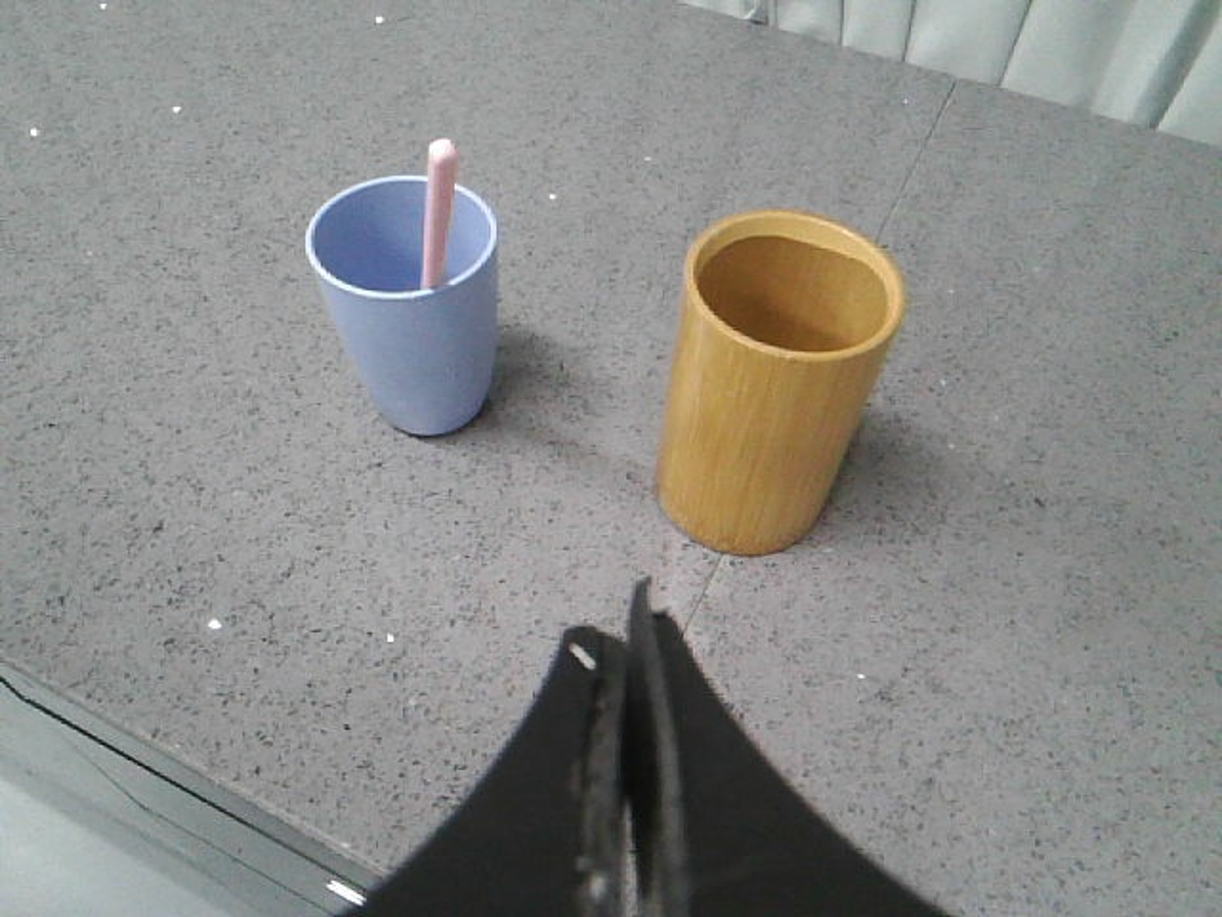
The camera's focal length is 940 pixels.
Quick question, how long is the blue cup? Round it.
about 0.12 metres
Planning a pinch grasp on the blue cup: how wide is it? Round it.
about 0.07 metres
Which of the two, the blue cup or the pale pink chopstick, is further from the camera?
the blue cup
